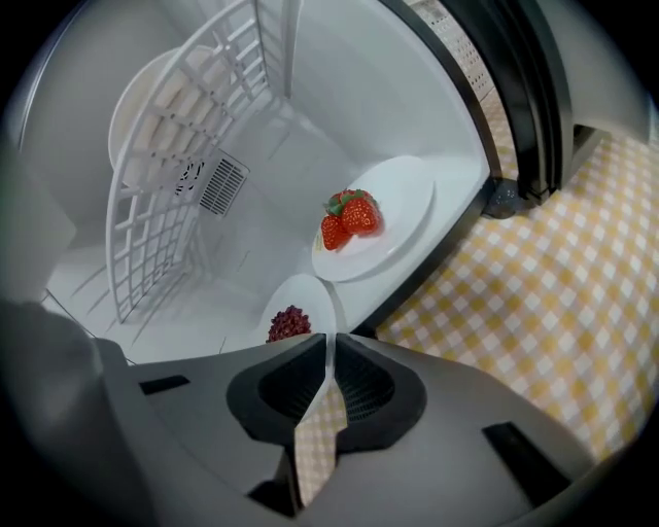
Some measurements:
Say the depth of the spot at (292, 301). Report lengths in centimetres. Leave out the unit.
17.0
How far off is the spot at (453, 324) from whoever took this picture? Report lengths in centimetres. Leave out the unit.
10.0
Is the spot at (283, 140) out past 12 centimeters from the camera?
Yes.
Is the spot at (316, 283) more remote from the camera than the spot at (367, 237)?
Yes.
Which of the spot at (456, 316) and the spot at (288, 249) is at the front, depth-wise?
spot at (456, 316)
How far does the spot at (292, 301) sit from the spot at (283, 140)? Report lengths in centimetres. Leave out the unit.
23.7
